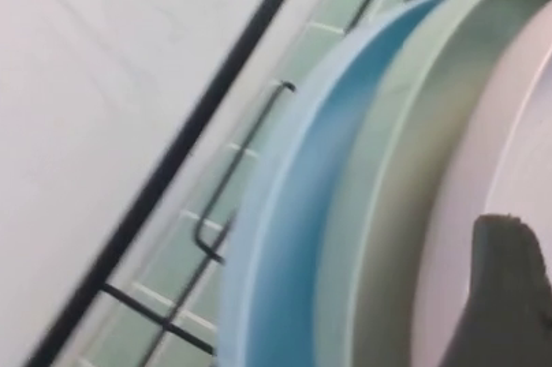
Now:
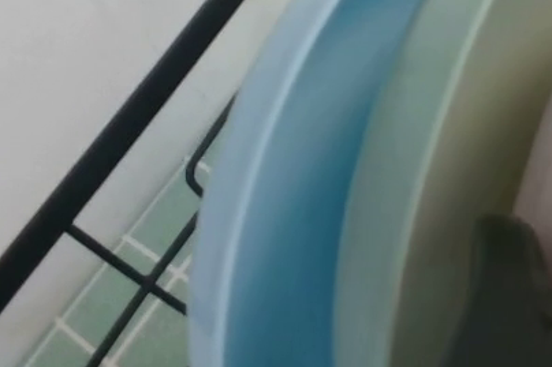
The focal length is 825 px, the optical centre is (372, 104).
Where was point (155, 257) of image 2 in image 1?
[168, 302]
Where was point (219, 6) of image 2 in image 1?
[206, 103]
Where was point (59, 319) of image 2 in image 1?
[84, 360]
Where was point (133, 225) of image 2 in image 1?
[141, 276]
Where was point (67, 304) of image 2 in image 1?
[90, 347]
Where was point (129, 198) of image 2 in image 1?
[136, 252]
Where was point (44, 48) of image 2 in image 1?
[59, 136]
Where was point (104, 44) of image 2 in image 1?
[107, 126]
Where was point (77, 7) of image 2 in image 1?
[84, 99]
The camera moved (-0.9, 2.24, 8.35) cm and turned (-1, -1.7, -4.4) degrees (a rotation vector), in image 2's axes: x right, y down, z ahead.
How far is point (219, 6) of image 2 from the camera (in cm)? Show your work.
Match in image 1: (206, 103)
Lens distortion: small
With the camera's turn undone = (206, 103) rotated by (1, 1.7, 4.4) degrees = (232, 77)
Disparity in y = 77 - 6 = 71 px
Pixels from centre = 77 - 104 = -27 px
Depth = (focal length * move down - pixels from centre * move ahead) / disparity = (825 * 2.24 - (-27) * 8.35) / 71 = (1848 - (-225.45)) / 71 = 2073.45 / 71 = 29.2 cm
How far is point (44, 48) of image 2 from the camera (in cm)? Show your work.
Match in image 1: (59, 136)
Lens distortion: small
With the camera's turn undone = (59, 136) rotated by (1, 1.7, 4.4) degrees = (86, 98)
Disparity in y = 98 - 48 = 50 px
Pixels from centre = 98 - 104 = -6 px
Depth = (focal length * move down - pixels from centre * move ahead) / disparity = (825 * 2.24 - (-6) * 8.35) / 50 = (1848 - (-50.1)) / 50 = 1898.1 / 50 = 38.0 cm
